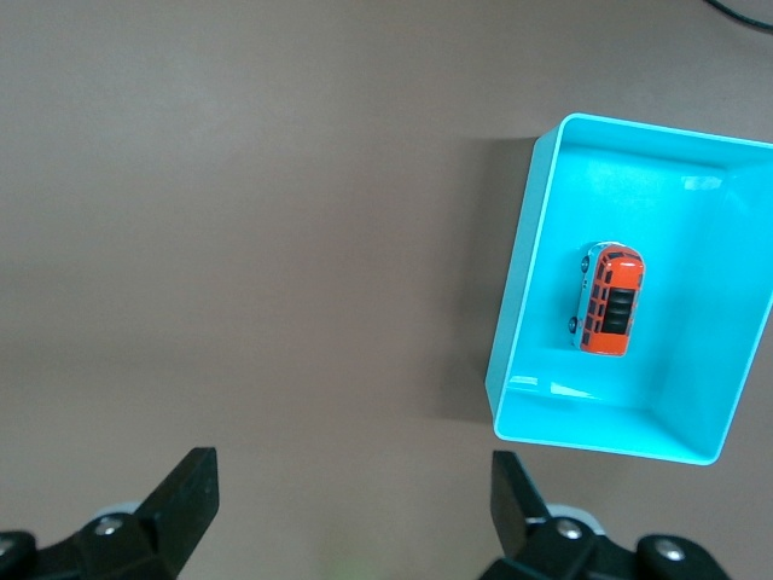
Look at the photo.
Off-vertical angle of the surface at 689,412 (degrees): 2
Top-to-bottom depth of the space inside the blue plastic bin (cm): 10.4
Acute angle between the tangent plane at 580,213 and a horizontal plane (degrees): 1
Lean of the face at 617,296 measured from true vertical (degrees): 82
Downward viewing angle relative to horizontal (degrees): 77
